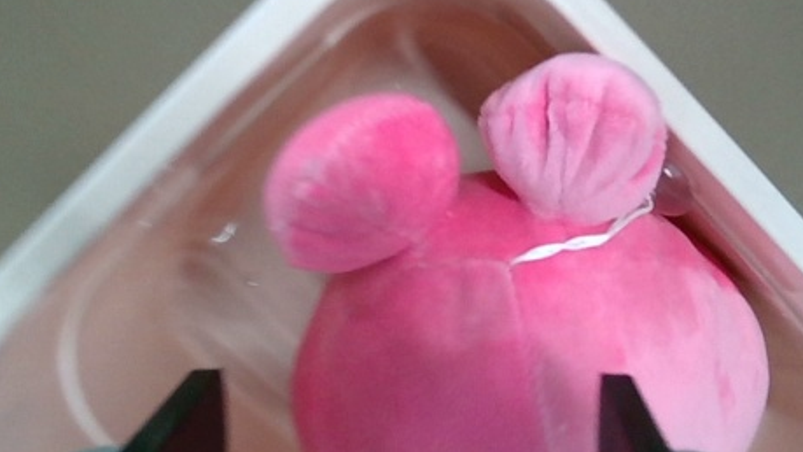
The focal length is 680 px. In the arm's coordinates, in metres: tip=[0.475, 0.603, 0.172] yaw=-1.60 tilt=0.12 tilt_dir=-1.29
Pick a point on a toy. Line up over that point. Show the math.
Toy: at (481, 298)
Spot straight below the gripper: (413, 351)
Error right in the picture ≈ 0.020 m
Error up in the picture ≈ 0.014 m
Picture right, in the arm's axes = (cos(yaw), sin(yaw)) = (cos(-1.60), sin(-1.60)) = (-0.029, -1.000)
Picture up, in the arm's axes = (-sin(yaw), cos(yaw)) = (1.000, -0.029)
Move = error right × picture right + error up × picture up = 0.020 × (-0.029, -1.000) + 0.014 × (1.000, -0.029) = (0.013, -0.020) m
New position = tip + move = (0.475, 0.603) + (0.013, -0.020) = (0.488, 0.583) m
Distance to move = √(0.013² + (-0.020)²) = 0.024 m
Already lined up (within 0.02 m)? 0.024 ≥ 0.02, so no
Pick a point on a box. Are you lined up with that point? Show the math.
Box: at (151, 277)
Spot straight below the gripper: (413, 351)
Error right in the picture ≈ -0.113 m
Error up in the picture ≈ -0.008 m (measured in the arm's xy plane; from this camera angle, the point appears above the landing spot)
Picture right, in the arm's axes = (cos(yaw), sin(yaw)) = (cos(-1.60), sin(-1.60)) = (-0.029, -1.000)
Picture up, in the arm's axes = (-sin(yaw), cos(yaw)) = (1.000, -0.029)
Move = error right × picture right + error up × picture up = -0.113 × (-0.029, -1.000) + (-0.008) × (1.000, -0.029) = (-0.005, 0.113) m
New position = tip + move = (0.475, 0.603) + (-0.005, 0.113) = (0.470, 0.716) m
Distance to move = √((-0.005)² + 0.113²) = 0.113 m
Lined up (within 0.02 m)? 0.113 ≥ 0.02, so no
